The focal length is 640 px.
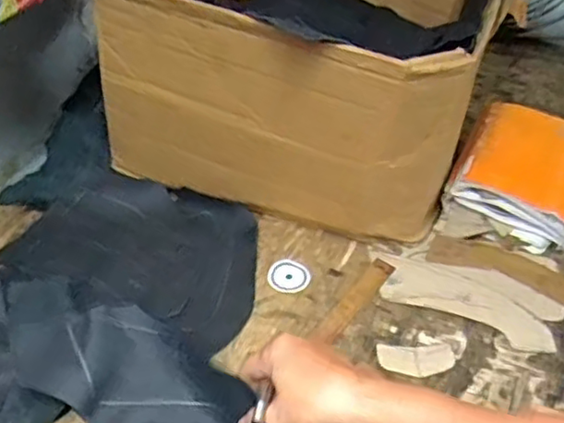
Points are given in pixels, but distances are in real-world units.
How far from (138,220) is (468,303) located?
1.114 feet

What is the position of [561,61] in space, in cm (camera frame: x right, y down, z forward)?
(42.5, -22.8, 95.4)

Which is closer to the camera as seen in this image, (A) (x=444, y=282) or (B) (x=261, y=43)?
(B) (x=261, y=43)

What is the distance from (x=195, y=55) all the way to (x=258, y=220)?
19.4cm

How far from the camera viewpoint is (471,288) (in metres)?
0.601

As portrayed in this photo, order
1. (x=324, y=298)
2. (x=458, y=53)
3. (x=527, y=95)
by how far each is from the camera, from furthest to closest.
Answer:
(x=527, y=95) > (x=324, y=298) > (x=458, y=53)

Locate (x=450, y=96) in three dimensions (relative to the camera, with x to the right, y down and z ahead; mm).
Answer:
(139, -95, 523)

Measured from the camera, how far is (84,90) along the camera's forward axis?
2.569 feet

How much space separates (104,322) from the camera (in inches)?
20.44

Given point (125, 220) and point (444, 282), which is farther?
point (125, 220)

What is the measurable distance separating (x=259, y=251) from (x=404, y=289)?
0.489 feet

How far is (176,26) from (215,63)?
1.70 inches

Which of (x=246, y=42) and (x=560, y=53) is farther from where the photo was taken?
(x=560, y=53)

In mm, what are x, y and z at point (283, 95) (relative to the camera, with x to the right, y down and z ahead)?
(2, -99, 545)

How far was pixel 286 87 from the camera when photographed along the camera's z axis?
0.538 m

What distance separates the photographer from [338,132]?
1.808 ft

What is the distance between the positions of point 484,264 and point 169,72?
1.153ft

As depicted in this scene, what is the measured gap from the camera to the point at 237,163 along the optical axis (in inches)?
24.46

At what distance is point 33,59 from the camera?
0.701 m

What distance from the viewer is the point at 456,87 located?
1.701ft

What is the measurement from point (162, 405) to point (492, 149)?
1.468 feet

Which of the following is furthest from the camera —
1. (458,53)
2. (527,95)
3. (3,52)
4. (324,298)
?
(527,95)

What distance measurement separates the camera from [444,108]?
0.531 meters
